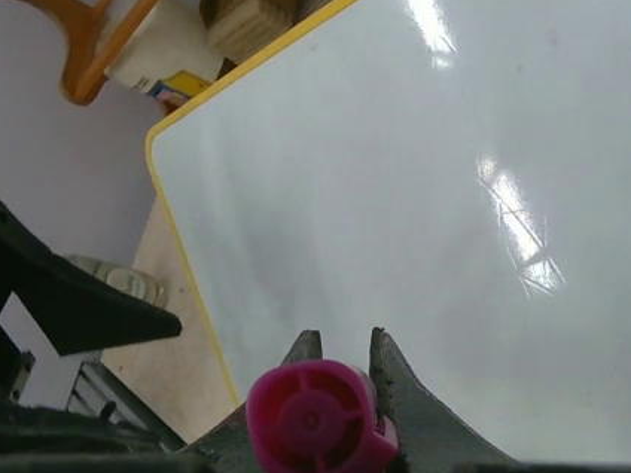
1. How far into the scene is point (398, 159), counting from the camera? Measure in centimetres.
25.7 cm
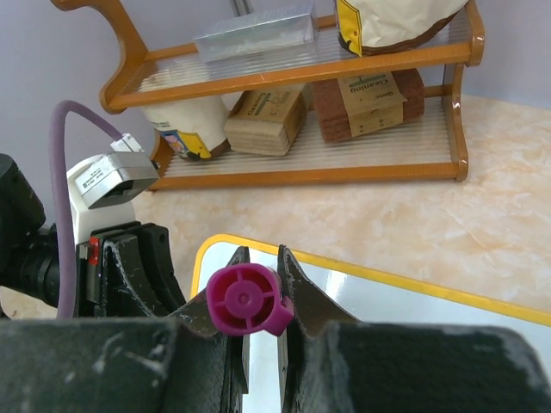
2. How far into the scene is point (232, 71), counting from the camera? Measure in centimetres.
45.6 cm
